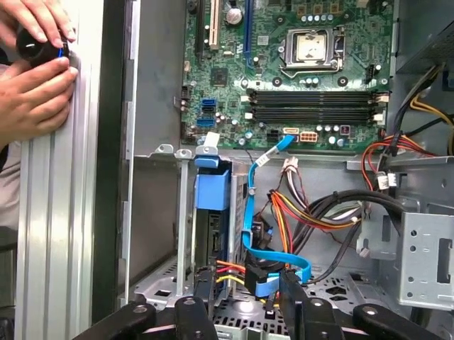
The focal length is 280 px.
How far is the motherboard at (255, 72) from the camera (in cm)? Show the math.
Real span ≈ 24.6 cm
Edges: (183, 70), (388, 77)
Apparent span = √((388 − 183)² + (77 − 70)²) = 205 px
Distance from the camera = focal length × real span / apparent span = 280 × 24.6 / 205 = 33.6 cm
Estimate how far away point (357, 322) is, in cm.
10.4
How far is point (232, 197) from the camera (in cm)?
22.1
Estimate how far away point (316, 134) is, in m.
0.33
